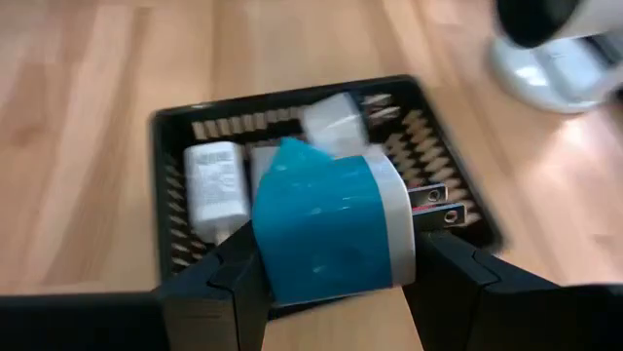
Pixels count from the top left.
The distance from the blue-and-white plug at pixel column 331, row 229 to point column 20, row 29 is thirty-two centimetres.
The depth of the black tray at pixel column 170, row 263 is thirteen centimetres.
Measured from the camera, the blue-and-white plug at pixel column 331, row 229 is eight centimetres away.
